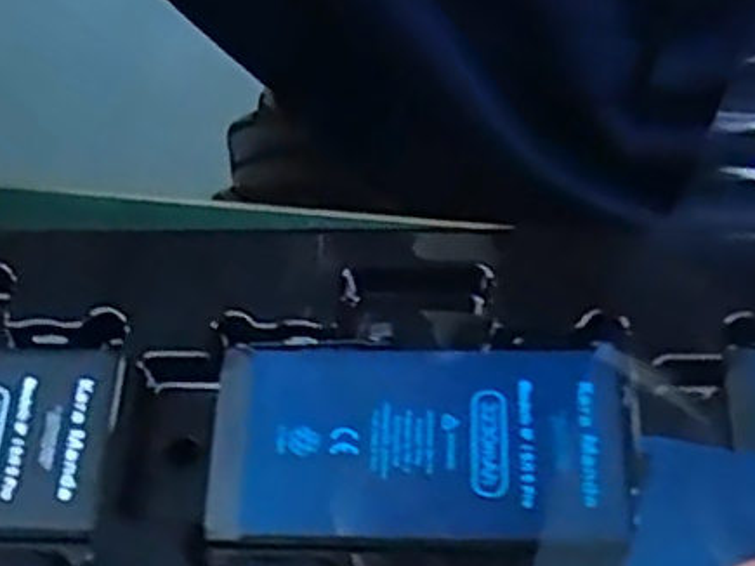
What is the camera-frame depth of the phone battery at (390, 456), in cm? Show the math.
Edge pixels: (213, 443), (623, 443)
Real span across the line of sight ≈ 8.7 cm
Span in the image = 623 − 213 = 410 px
Focal length ≈ 1070 px
Depth = focal length × real span ÷ span in the image = 1070 × 8.7 ÷ 410 = 22.7 cm
